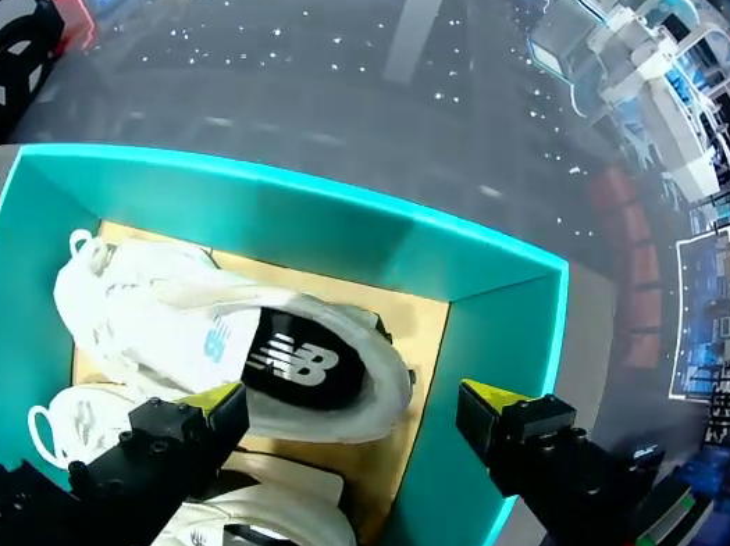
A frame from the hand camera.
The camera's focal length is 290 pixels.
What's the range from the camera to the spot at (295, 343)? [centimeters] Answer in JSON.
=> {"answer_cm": 18.5}
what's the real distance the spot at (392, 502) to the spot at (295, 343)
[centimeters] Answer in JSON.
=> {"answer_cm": 18.8}
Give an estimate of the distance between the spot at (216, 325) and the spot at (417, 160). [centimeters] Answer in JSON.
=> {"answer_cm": 24.1}
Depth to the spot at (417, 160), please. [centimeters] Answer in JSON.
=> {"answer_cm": 28.2}
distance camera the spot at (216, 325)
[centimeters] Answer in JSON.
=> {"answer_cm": 13.9}
